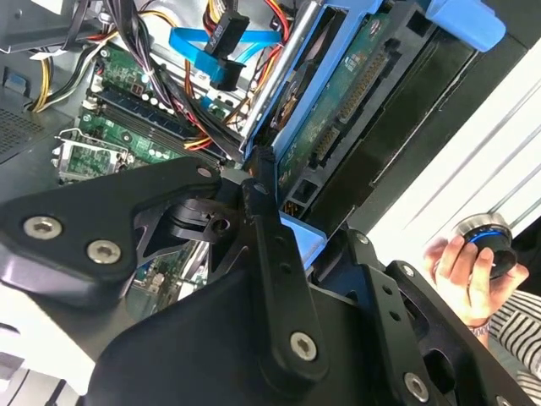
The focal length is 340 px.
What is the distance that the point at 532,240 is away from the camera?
2.090 feet

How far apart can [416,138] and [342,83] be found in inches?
3.79

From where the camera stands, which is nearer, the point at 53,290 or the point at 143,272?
the point at 53,290

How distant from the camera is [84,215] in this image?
7.1 centimetres

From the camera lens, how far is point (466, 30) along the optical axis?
0.089 meters

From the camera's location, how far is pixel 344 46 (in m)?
0.122

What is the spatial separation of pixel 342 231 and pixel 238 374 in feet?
0.249

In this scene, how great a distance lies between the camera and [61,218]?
0.220 feet

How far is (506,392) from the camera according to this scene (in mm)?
79

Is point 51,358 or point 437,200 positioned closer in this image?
point 51,358

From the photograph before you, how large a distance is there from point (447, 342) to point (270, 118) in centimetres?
13.8

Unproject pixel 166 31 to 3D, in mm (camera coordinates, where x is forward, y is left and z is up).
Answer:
(316, 97, 161)

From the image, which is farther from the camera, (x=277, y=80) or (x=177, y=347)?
(x=277, y=80)

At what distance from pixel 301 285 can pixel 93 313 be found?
43 mm

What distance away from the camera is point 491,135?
1.214ft

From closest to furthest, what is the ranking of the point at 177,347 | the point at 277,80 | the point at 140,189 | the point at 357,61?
the point at 177,347 → the point at 140,189 → the point at 357,61 → the point at 277,80

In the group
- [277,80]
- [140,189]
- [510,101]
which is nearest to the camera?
[140,189]

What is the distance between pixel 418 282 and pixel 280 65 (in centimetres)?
14.3

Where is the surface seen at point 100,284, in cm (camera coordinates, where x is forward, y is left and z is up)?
(6.1, 3.1, -1.5)

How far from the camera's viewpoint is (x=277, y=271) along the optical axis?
0.078m

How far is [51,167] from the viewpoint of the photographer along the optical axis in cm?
35.9

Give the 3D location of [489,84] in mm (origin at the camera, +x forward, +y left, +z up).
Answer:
(173, -116, 61)

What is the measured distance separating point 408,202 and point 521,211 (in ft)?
0.479
